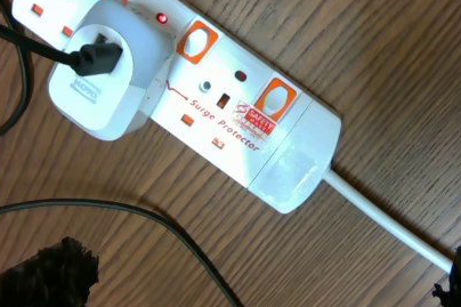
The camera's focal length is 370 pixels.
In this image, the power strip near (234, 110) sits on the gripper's left.
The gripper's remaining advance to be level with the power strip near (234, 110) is 12.1 cm.
